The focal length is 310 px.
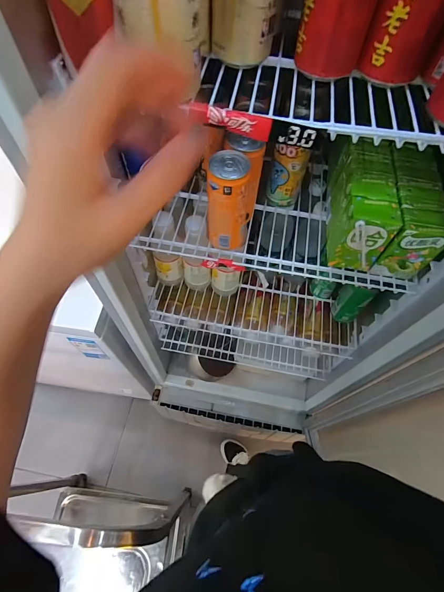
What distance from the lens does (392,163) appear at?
461 millimetres

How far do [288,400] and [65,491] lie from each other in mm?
835

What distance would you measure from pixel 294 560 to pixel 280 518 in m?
0.04

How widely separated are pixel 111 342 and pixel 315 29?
674 mm

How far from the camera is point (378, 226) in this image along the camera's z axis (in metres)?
0.41

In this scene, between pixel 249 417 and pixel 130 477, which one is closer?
pixel 249 417

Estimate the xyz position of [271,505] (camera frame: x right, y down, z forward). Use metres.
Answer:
(0.064, 0.272, 0.397)

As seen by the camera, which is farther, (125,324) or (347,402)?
(347,402)

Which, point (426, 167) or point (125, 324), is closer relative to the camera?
point (426, 167)

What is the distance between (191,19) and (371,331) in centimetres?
58.8

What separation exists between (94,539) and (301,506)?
14.35 inches

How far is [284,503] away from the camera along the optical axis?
39.4cm

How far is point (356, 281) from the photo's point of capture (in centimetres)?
48.2

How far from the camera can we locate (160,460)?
121.7cm

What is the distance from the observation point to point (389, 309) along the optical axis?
565 millimetres

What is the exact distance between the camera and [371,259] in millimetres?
467

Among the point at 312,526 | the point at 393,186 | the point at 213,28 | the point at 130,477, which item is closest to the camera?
the point at 213,28

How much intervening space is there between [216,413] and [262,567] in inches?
28.64

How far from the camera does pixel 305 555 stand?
355mm

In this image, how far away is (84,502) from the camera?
103.5 cm

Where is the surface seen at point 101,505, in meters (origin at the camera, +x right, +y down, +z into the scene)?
(-0.415, 0.724, 1.057)

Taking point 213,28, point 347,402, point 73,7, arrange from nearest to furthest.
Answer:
point 73,7 → point 213,28 → point 347,402

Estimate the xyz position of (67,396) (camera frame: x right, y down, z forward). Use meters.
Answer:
(-0.621, 0.403, 1.231)
